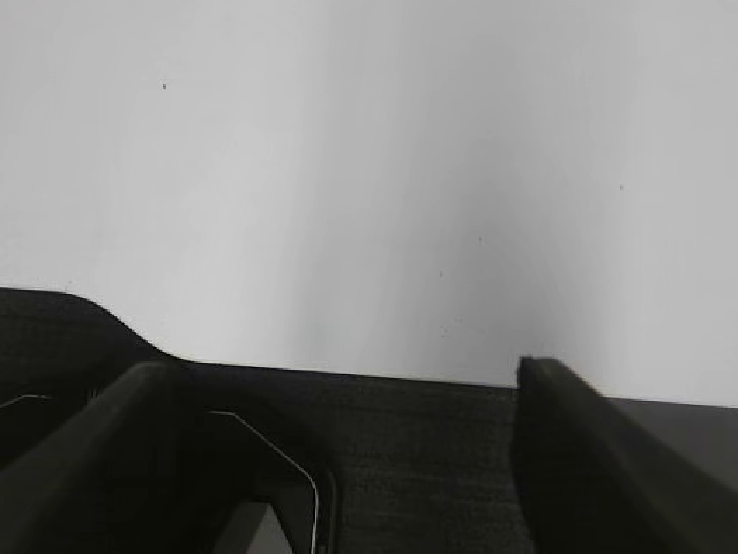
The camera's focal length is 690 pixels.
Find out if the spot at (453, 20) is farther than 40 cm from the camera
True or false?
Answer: false
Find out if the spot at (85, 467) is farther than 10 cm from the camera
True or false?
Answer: false
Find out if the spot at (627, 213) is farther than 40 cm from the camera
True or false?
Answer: false
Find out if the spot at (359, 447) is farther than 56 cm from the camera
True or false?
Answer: true
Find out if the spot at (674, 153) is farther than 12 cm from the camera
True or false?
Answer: true
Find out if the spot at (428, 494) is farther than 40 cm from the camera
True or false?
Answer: true
